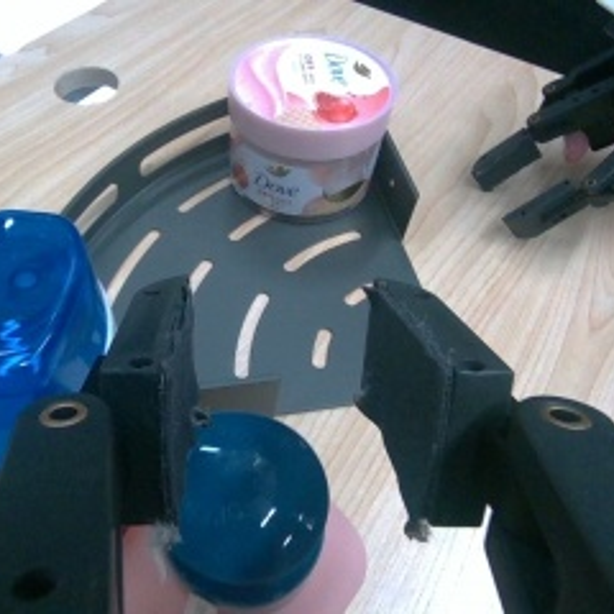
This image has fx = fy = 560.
A pointer held at the blue bottle @ (8,326) should indicate the blue cap @ (254,502). Which way in the image does it aim horizontally, left or right? Answer in JSON. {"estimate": "right"}
If a tool must reach the blue bottle @ (8,326) from the side facing the blue cap @ (254,502), is that right or left, from the camera's view? Answer in JSON. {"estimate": "right"}
If the image were displayed upside down on a monitor, which of the blue cap @ (254,502) or the blue bottle @ (8,326) would a viewer see further down the screen? Answer in JSON. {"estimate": "the blue bottle"}
